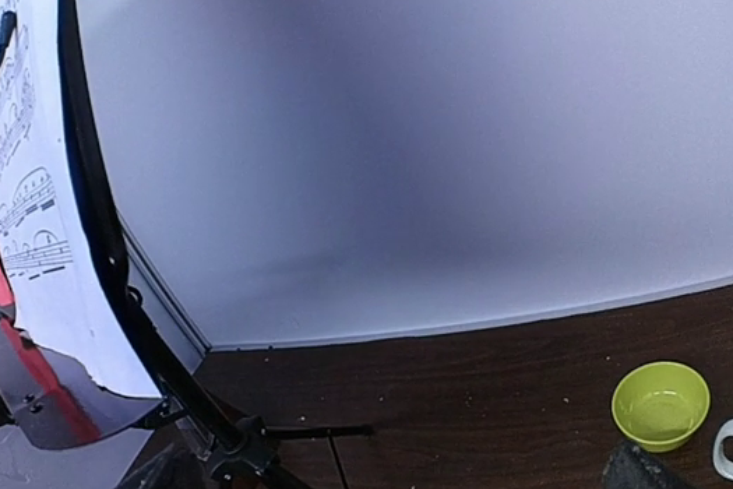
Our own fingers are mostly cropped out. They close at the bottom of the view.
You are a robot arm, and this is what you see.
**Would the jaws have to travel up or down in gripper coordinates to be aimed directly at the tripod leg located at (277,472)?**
down

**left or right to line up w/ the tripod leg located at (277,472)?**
left

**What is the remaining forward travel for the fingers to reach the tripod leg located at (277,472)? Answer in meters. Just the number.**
0.162

